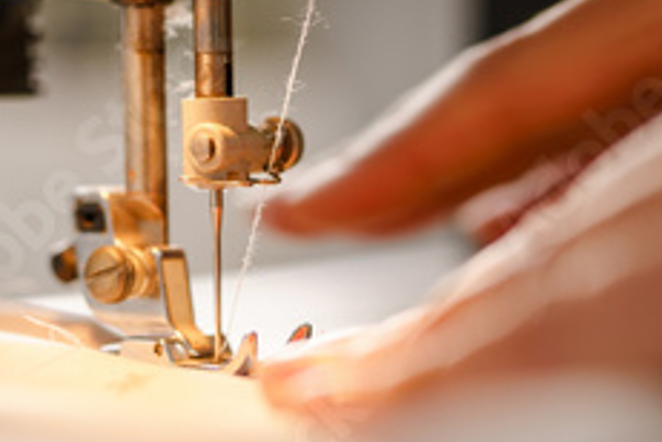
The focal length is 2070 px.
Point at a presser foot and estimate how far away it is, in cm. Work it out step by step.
Pixel: (207, 363)
Endpoints: (113, 348), (310, 337)
Size in the image = sqrt((310 - 113)**2 + (348 - 337)**2) = 197 px
Physical size ~ 3.0 cm
Depth = focal length * physical size / size in the image = 2070 * 3.0 / 197 = 31.5 cm
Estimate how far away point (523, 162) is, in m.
0.360
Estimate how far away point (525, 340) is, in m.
0.250
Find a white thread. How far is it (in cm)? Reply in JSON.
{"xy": [276, 147], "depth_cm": 30.5}
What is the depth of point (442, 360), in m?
0.257
